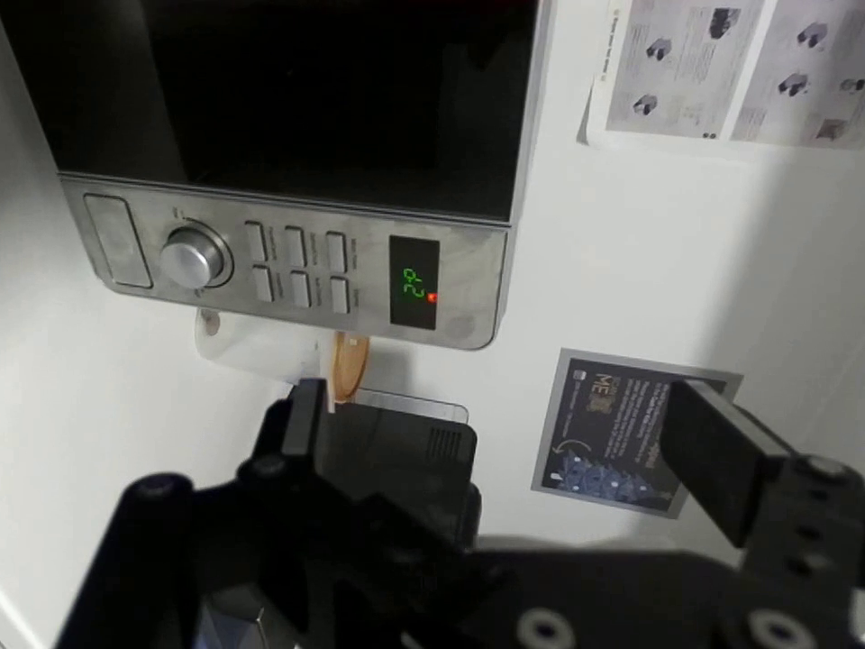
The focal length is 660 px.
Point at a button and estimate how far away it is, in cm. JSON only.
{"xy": [337, 242], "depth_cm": 32.4}
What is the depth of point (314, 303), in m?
0.360
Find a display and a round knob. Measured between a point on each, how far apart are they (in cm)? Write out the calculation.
Display: pixel (413, 253), depth ~ 31.2 cm
Round knob: pixel (193, 255), depth ~ 34.5 cm
Gap across the image ~ 11.3 cm
Depth gap = 34.5 - 31.2 = 3.3 cm
Straight-line distance = sqrt(gap across the image**2 + depth gap**2) = sqrt(11.3**2 + 3.3**2) = 11.8 cm
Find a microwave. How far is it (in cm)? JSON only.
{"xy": [289, 136], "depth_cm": 29.4}
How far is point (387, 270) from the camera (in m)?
0.326
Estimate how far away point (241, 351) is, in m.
0.601
